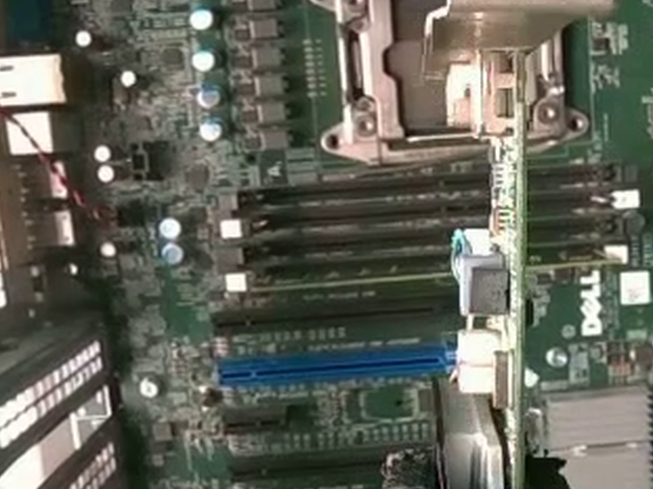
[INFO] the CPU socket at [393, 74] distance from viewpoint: 31 centimeters
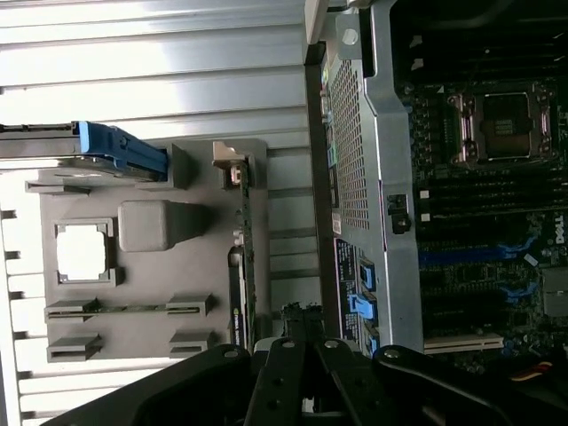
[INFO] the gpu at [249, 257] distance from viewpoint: 28 centimeters
